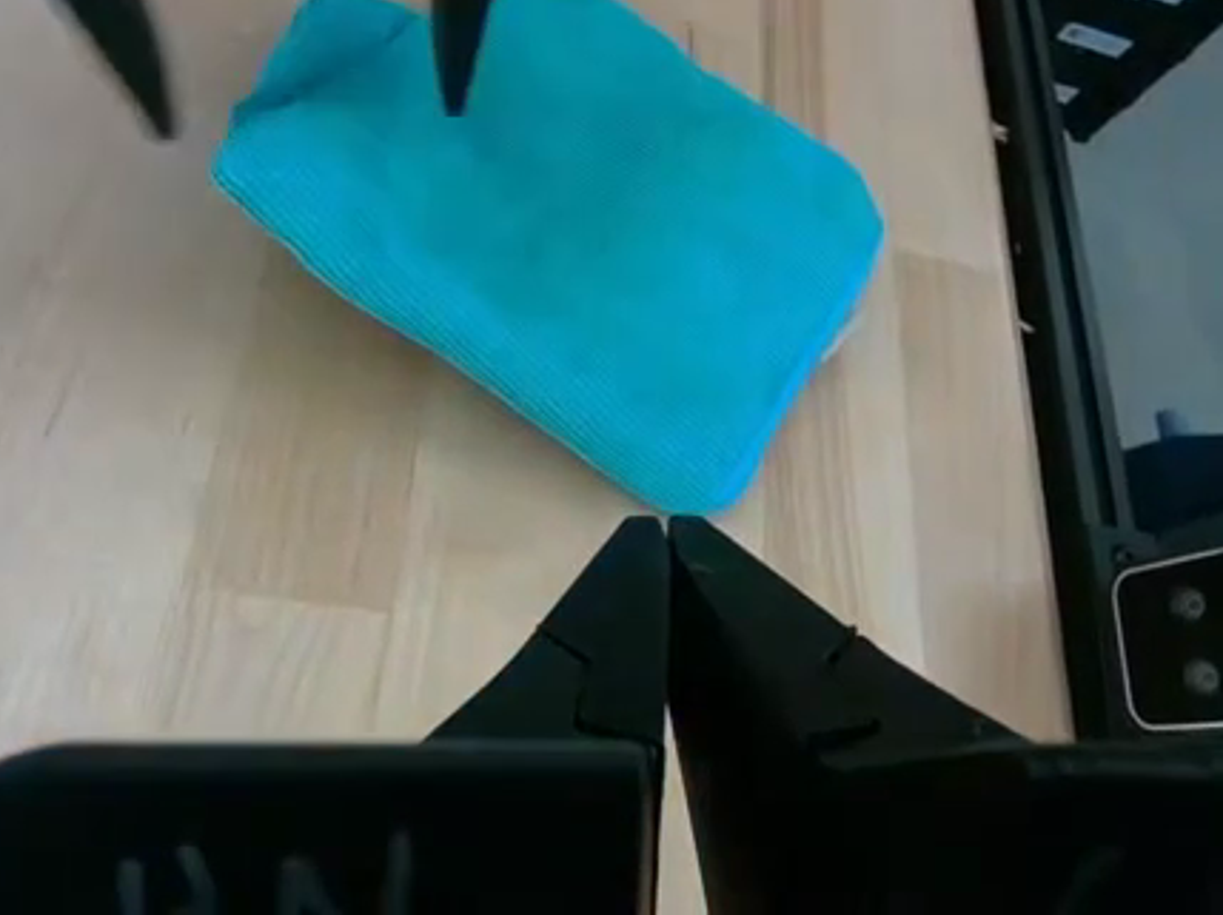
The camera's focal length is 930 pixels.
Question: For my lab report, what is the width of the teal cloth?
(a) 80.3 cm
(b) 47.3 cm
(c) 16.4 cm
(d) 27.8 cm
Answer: (c)

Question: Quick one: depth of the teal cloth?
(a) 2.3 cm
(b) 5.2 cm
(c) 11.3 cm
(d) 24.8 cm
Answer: (d)

